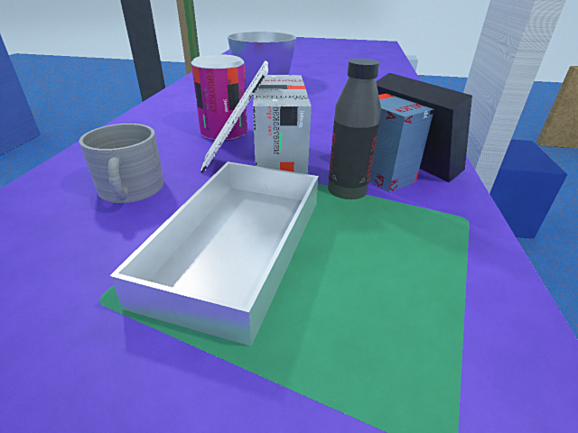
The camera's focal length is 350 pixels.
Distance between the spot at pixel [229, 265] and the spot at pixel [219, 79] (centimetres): 29cm
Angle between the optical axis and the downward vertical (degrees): 55 deg
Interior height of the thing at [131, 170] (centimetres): 6cm
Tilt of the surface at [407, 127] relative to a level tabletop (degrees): 89 deg
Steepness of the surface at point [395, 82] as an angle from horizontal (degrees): 20 deg
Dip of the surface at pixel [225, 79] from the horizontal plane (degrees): 90 deg
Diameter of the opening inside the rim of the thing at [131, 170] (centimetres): 7cm
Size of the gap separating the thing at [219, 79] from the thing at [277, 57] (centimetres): 19cm
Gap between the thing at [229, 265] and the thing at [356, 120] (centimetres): 3cm
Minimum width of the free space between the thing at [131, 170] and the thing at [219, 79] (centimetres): 12cm
